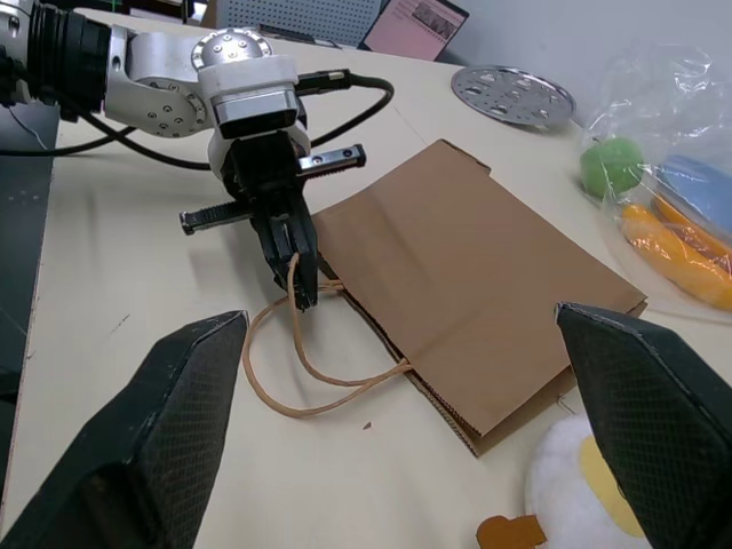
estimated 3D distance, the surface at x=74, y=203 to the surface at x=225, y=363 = 30.1 centimetres
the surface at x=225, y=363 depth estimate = 9.0 centimetres
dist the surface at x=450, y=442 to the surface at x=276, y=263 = 14.7 centimetres
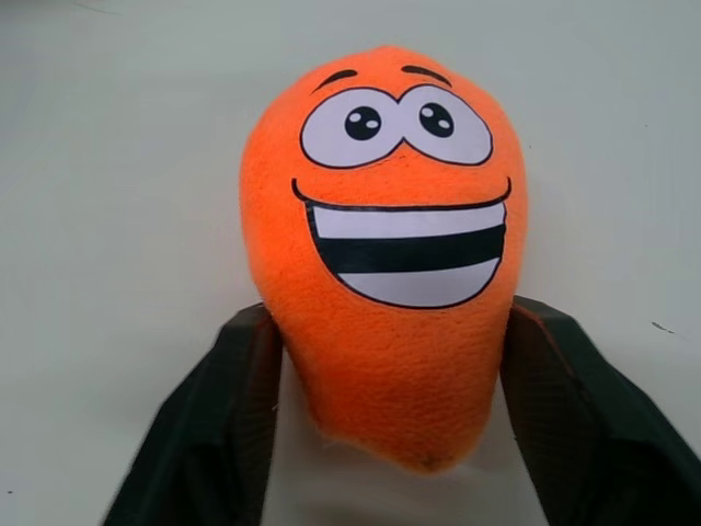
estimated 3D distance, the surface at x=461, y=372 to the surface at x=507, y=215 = 3.3 centimetres
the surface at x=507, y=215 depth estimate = 8.8 centimetres
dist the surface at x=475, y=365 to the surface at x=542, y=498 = 2.4 centimetres
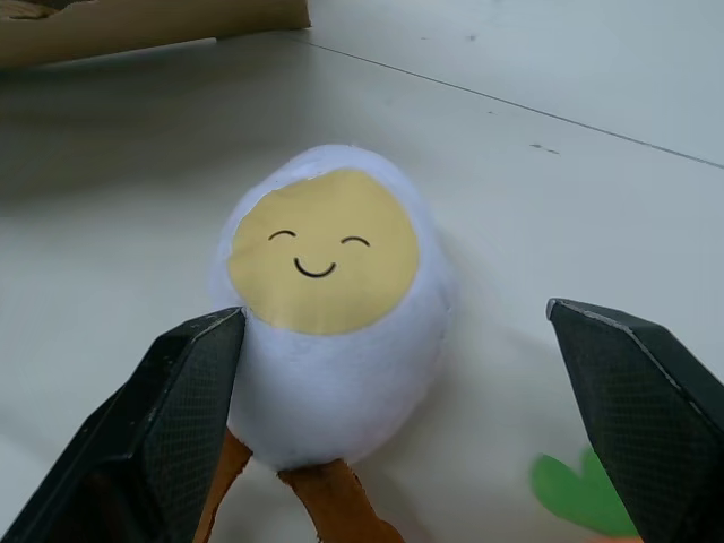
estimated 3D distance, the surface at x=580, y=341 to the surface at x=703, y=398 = 3.0 centimetres
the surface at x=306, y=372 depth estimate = 9.7 centimetres
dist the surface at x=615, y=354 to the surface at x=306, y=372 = 6.0 centimetres
